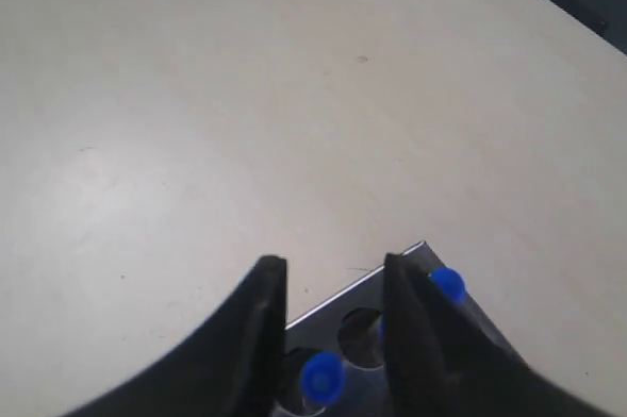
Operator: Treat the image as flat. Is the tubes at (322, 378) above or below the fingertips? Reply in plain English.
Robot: The tubes at (322, 378) appears below the fingertips in the image.
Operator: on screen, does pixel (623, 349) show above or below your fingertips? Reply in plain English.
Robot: In the picture, pixel (623, 349) is below the fingertips.
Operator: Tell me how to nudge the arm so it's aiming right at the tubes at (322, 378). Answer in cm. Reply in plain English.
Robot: Needs 0.4 centimeters to the left and 3.7 centimeters down to point at the tubes at (322, 378).
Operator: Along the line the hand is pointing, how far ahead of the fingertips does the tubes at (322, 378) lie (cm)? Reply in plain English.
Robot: Around 1.3 centimeters forward.
